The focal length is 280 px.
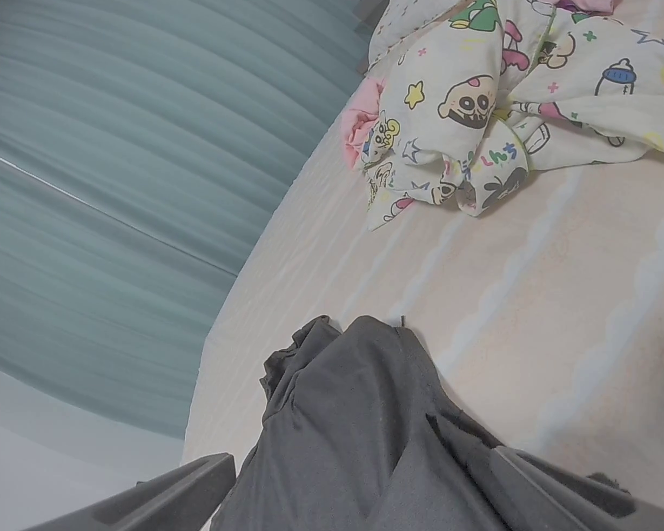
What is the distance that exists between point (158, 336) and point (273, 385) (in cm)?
177.7

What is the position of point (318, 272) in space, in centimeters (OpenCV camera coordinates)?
(-2.1, 1.1, 44.3)

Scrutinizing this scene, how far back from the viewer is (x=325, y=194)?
0.637m

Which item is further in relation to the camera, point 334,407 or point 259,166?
point 259,166

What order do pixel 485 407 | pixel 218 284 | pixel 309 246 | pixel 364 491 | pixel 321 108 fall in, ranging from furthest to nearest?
pixel 218 284 → pixel 321 108 → pixel 309 246 → pixel 364 491 → pixel 485 407

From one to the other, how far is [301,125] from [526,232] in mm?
1514

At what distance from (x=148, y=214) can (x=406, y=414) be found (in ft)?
5.540

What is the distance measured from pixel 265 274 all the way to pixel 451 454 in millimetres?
721

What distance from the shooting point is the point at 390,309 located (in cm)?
25.0

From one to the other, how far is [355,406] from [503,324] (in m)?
0.125

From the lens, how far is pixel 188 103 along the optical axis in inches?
50.35

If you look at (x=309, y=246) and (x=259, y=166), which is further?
(x=259, y=166)

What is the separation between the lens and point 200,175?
1426 mm

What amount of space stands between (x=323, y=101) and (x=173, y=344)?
5.806 ft

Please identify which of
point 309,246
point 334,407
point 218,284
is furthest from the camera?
point 218,284

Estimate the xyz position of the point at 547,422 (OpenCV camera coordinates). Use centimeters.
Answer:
(10.6, 7.3, 9.9)

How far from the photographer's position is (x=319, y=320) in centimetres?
31.0

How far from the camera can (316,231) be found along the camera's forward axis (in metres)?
0.550

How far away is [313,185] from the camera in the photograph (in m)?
0.799

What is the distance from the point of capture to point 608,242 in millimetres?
115

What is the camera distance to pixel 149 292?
158.4cm

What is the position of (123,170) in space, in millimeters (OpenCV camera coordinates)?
(-1103, -537, 1300)

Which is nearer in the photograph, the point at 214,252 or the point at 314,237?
the point at 314,237
